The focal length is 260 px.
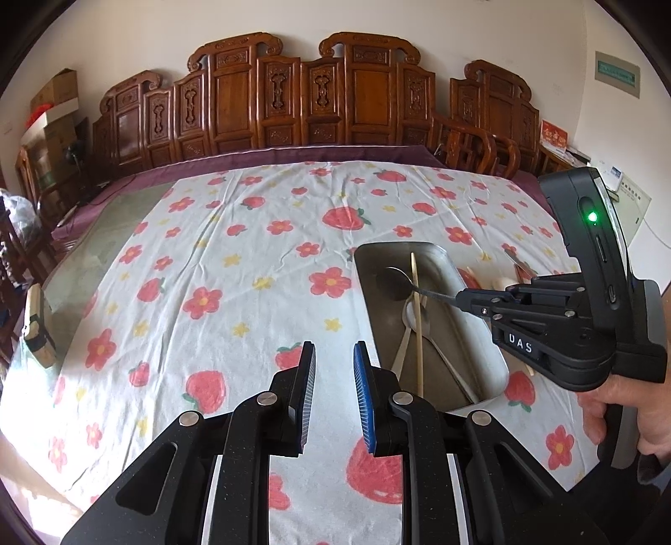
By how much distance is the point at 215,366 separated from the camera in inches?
9.69

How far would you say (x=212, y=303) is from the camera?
1.004ft

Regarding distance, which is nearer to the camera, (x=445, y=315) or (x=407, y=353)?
(x=407, y=353)

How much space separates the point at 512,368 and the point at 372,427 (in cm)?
26.9

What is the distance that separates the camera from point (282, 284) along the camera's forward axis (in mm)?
331

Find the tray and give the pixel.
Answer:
(365, 294)

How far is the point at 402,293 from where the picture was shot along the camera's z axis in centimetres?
31.1

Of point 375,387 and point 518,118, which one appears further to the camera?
point 518,118

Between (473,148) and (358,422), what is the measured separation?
1.05 m

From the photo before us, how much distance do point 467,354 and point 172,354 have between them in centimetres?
34.0

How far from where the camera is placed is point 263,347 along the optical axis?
26.6 cm

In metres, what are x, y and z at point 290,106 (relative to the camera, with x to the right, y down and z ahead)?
(-0.220, -0.882, 1.037)

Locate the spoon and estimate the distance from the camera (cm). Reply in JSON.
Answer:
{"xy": [394, 280], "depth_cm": 32.0}

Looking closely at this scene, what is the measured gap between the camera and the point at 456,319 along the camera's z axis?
29.1 cm

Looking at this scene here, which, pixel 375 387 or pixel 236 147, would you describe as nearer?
pixel 375 387

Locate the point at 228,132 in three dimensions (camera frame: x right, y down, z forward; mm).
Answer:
(-548, -788, 1075)

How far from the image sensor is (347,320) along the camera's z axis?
0.29 meters

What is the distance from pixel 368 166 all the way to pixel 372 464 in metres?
0.66

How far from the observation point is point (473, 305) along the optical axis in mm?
185
